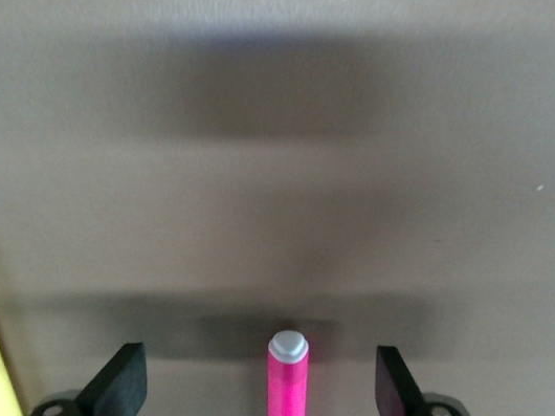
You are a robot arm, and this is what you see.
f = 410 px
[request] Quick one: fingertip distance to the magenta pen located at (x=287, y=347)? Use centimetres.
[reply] 1.3 centimeters
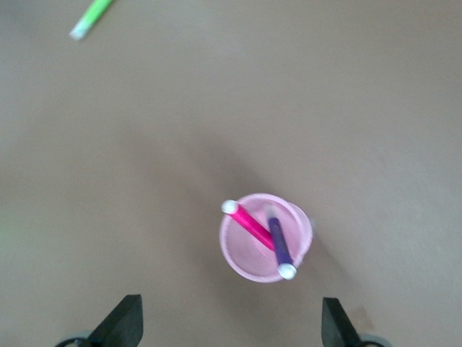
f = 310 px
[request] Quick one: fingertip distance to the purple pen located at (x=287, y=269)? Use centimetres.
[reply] 12.5 centimeters
